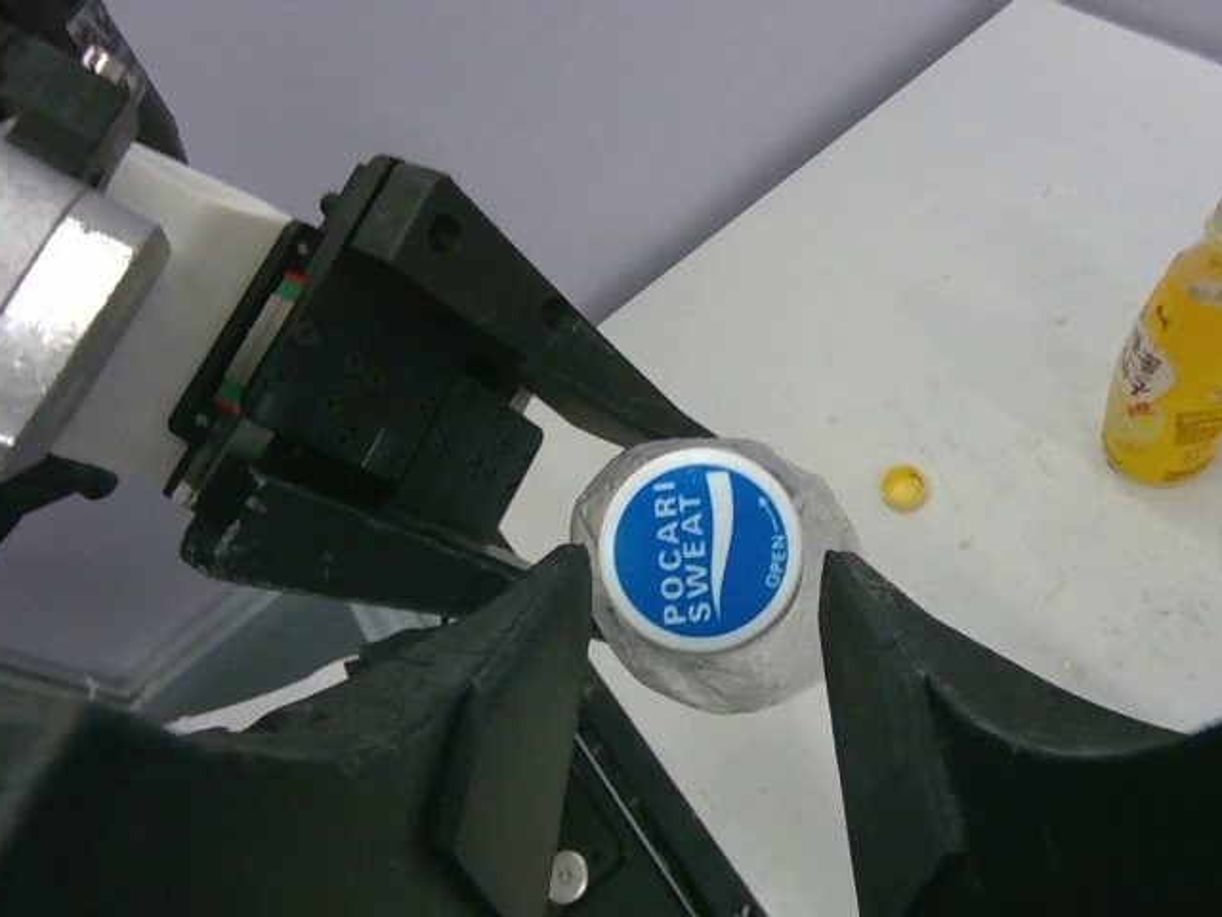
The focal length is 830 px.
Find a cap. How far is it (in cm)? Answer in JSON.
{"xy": [699, 545], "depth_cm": 14.5}
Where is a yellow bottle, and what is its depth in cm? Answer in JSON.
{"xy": [1188, 367], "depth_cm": 42.6}
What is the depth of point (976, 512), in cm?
55.1
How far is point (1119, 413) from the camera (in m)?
0.489
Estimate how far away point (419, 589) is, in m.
0.180
